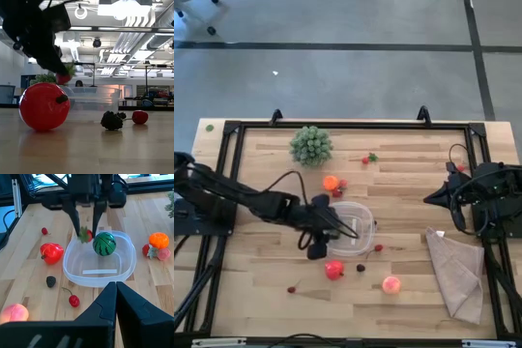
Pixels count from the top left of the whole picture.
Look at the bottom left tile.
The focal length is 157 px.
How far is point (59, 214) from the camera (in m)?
0.635
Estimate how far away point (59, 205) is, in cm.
34.7
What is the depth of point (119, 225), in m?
0.547
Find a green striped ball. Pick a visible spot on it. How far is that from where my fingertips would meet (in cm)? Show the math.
Where the fingertips would meet: pixel (118, 288), depth ≈ 10.9 cm
Green striped ball: pixel (103, 243), depth ≈ 38.6 cm
Forward = object depth - fingertip depth = 38.6 - 10.9 = 27.7 cm
Right of the fingertips ≈ -0.8 cm
Down from the fingertips ≈ -6.3 cm
Total distance = √(forward² + right² + down²) = √(27.7² + (-0.8)² + (-6.3)²) = 28.4 cm
